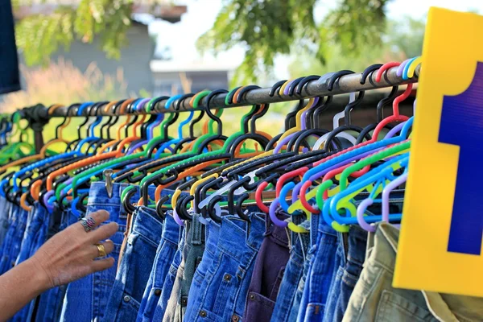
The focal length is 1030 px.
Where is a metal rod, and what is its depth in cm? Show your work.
Position in the image: (264, 95)
Opposite edges: (51, 114), (419, 72)
Size in the image = √((419 − 51)² + (114 − 72)²) = 370 px
Actual size ≈ 110.0 cm
Distance from the camera = focal length × actual size / size in the image = 1030 × 110.0 / 370 = 306.2 cm
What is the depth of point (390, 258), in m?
2.48
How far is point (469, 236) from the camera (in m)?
2.40
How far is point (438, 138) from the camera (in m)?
2.37
